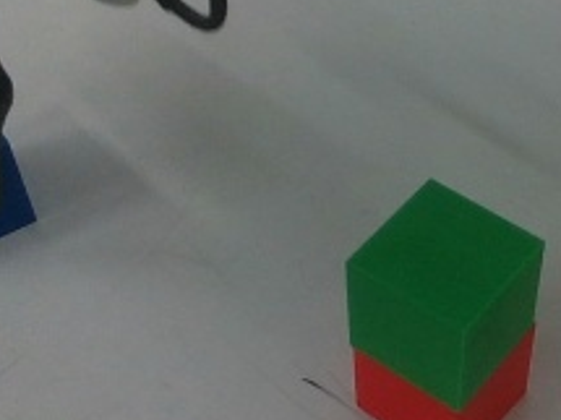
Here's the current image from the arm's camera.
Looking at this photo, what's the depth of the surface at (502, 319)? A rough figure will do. 389 mm.
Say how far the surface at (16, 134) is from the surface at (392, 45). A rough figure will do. 195 mm.
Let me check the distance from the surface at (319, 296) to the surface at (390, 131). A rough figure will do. 108 mm.
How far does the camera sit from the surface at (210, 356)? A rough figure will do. 493 mm.
